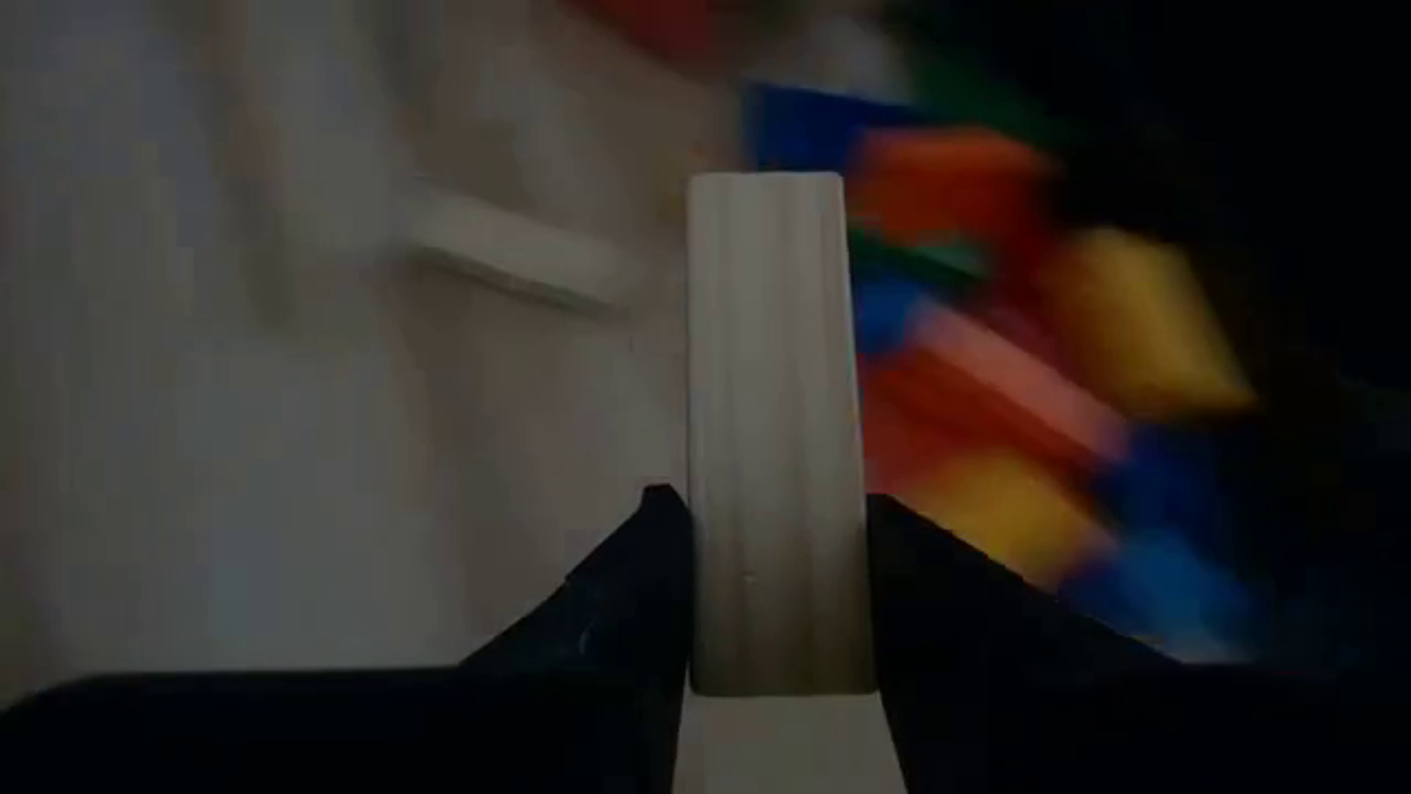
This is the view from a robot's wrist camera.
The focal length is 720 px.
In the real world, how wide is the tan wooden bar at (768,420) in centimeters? 2.4 centimetres
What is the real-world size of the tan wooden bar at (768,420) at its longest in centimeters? 7.6 centimetres
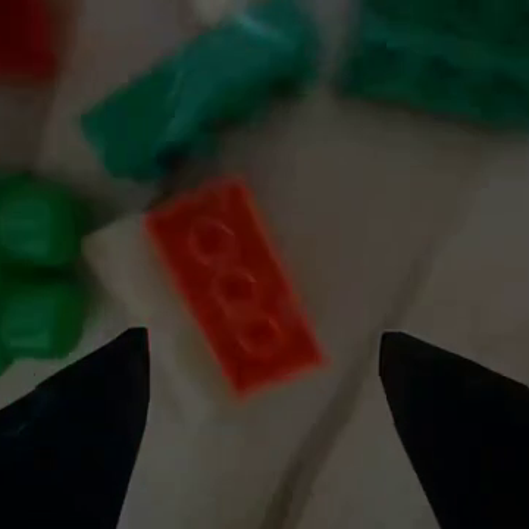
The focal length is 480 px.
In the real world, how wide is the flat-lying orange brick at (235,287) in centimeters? 3.0 centimetres
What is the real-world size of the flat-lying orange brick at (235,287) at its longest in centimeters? 6.2 centimetres
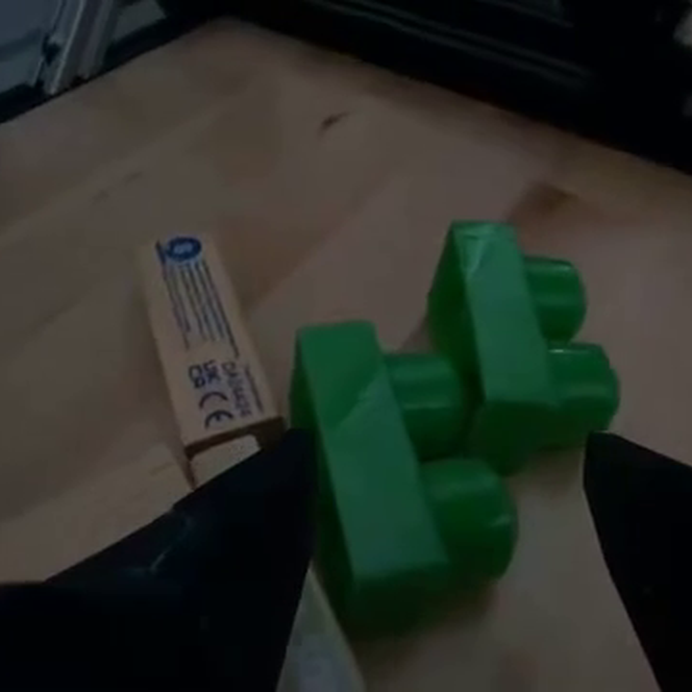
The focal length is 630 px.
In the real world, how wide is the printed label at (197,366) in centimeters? 2.5 centimetres
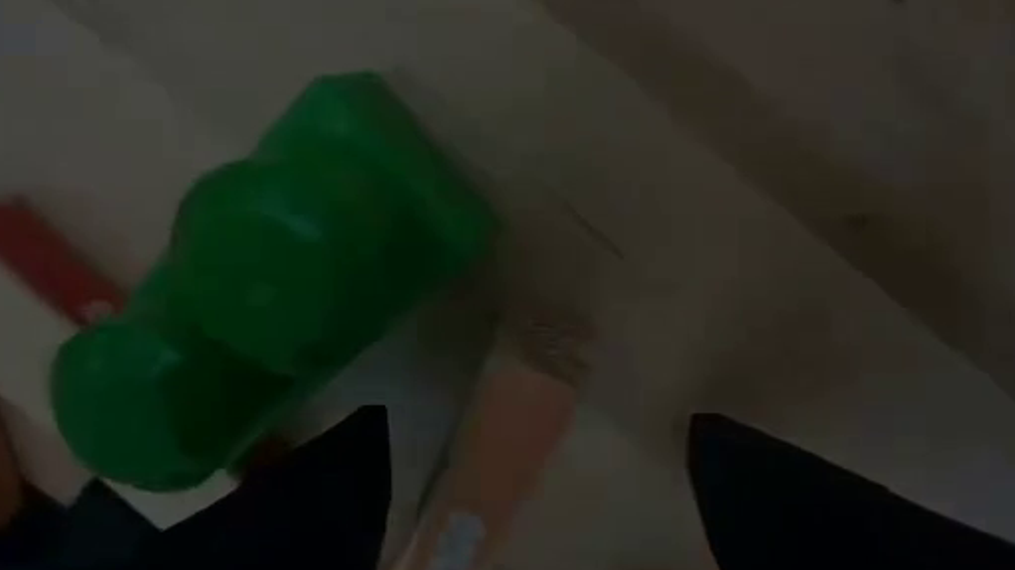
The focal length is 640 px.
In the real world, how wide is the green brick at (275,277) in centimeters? 2.9 centimetres
